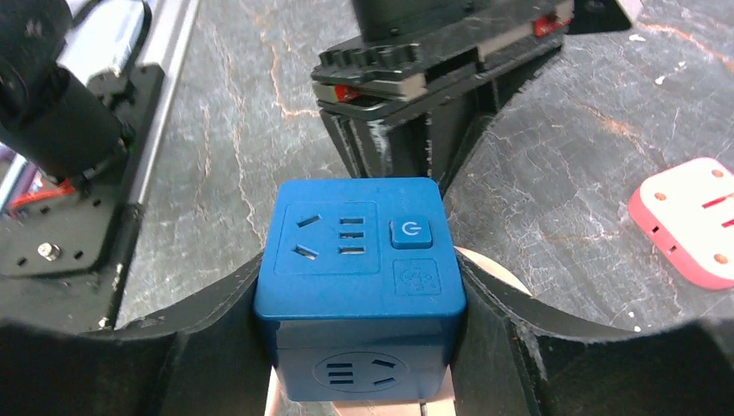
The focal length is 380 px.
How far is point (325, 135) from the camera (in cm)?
28.0
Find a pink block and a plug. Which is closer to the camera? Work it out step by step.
Pink block: at (681, 203), depth ≈ 20.0 cm
Plug: at (360, 298), depth ≈ 10.1 cm
Compare the depths: 10.1 < 20.0
Closer: plug
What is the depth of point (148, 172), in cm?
28.6
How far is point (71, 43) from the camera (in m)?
0.386
